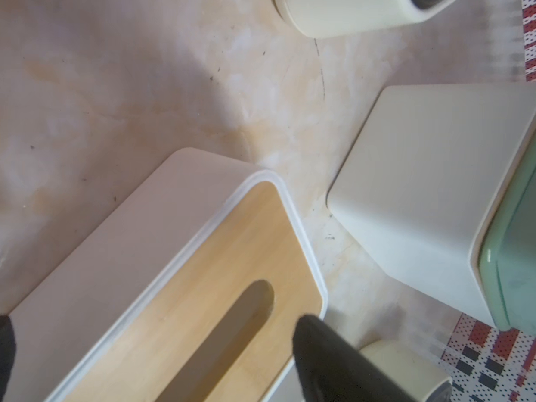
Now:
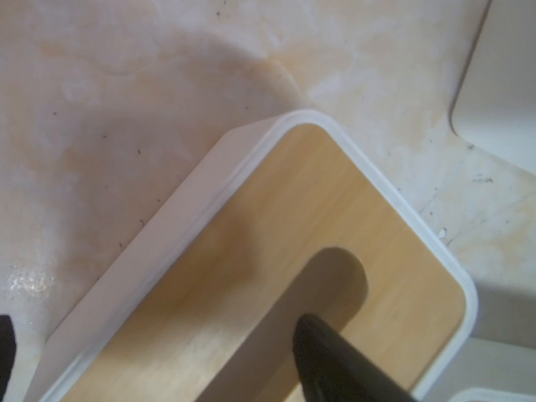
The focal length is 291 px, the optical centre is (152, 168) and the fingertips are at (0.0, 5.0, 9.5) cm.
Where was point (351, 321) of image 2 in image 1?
[259, 331]
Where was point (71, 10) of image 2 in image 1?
[74, 31]
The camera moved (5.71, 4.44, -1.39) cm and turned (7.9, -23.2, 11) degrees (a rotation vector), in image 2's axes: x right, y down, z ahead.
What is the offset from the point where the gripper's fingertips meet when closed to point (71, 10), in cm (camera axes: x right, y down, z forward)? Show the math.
In image 1: (74, 31)
Lens distortion: small
With the camera's turn undone = (74, 31) rotated by (-7.9, 23.2, -11) degrees = (175, 86)
Shift in x = 175 - 71 = 104 px
Pixels from centre = 175 - 152 = 23 px
Depth = (focal length * move right - pixels from centre * move ahead) / shift = (291 * 5.71 - 23 * (-1.39)) / 104 = (1661.61 - (-31.97)) / 104 = 1693.58 / 104 = 16.3 cm
Right of the camera ≈ -4.6 cm
Down from the camera ≈ -8.3 cm
From the fingertips = (right, down, depth) - fingertips = (-4.6, -8.3, 16.3) - (0.0, 5.0, 9.5) = (-4.6, -13.3, 6.8) cm
If I closed now, would that point be between the fingertips? no
